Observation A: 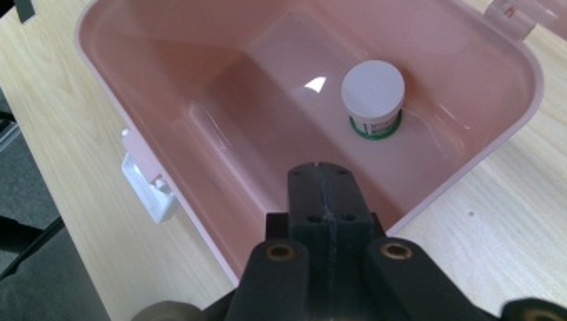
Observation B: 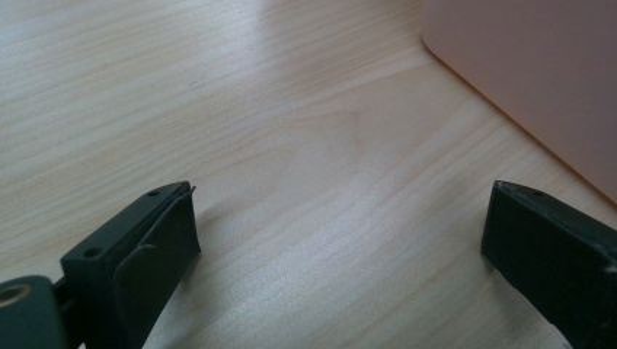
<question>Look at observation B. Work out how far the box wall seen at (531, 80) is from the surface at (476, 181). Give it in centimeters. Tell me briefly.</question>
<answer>4cm or so.</answer>
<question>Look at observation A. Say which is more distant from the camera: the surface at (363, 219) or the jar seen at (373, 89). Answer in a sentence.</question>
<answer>The jar seen at (373, 89) sits farther back.</answer>
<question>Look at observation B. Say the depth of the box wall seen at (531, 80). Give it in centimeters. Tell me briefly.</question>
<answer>Roughly 10cm from the viewpoint.</answer>
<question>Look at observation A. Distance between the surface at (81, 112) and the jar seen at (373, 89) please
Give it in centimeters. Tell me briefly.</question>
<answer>Close to 30cm.</answer>
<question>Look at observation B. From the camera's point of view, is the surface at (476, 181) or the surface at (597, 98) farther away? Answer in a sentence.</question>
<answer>The surface at (476, 181) is the more distant one.</answer>
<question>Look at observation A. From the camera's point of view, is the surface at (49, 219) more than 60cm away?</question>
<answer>yep</answer>
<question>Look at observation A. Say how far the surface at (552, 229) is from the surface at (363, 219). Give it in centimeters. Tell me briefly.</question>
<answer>Approximately 23cm.</answer>
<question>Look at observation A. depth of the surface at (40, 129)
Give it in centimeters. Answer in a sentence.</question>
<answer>The camera is 39cm from the surface at (40, 129).</answer>
